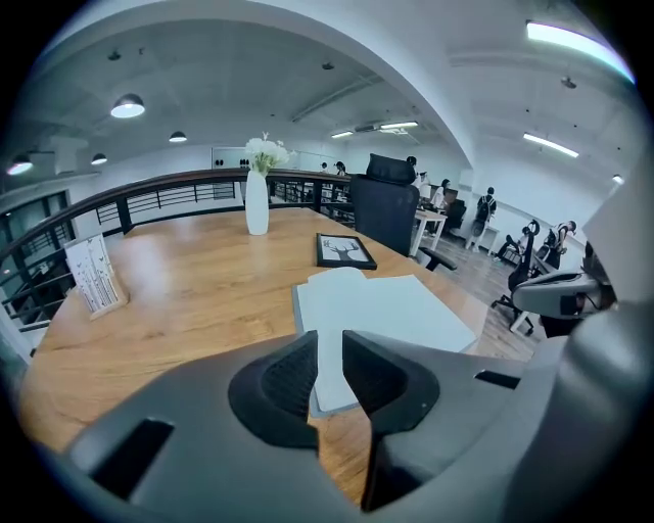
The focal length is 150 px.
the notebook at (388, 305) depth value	27.0 cm.
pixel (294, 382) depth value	7.4 cm.
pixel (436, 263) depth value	86.0 cm.
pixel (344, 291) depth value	29.8 cm.
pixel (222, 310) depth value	21.7 cm.
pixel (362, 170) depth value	547.0 cm.
